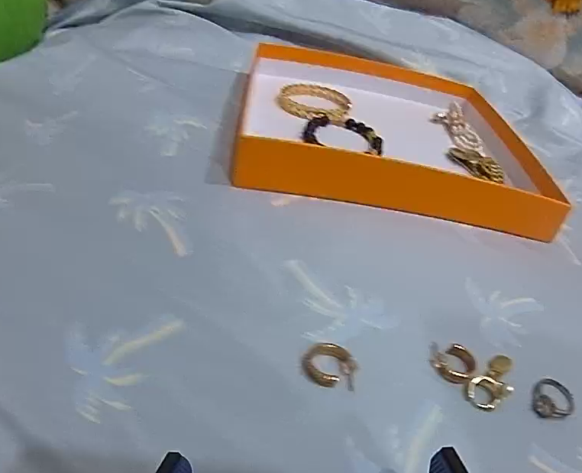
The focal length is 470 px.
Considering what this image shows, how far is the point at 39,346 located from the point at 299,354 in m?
0.097

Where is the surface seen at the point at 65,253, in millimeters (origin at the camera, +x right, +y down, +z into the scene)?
(-99, 4, 190)

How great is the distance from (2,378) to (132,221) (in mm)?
99

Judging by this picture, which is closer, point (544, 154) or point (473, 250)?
point (473, 250)

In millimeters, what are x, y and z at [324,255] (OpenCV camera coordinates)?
(15, 9, 219)

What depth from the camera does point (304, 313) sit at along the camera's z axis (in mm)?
185

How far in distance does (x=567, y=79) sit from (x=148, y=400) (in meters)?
0.645

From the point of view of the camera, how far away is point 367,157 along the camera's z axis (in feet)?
0.799

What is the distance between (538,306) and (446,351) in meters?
0.077

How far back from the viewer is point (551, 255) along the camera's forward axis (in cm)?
26.5

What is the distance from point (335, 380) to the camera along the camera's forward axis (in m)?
0.157

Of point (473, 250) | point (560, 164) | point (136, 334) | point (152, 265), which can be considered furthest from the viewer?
point (560, 164)

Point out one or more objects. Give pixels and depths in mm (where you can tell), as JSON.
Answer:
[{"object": "gold hoop", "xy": [328, 367]}, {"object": "silver ring", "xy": [553, 400]}, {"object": "orange box", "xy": [385, 197], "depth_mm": 259}]

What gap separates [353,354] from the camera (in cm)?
17.2

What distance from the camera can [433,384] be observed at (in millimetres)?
167

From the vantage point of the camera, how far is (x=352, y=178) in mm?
251

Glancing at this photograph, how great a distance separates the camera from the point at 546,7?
18.31 inches
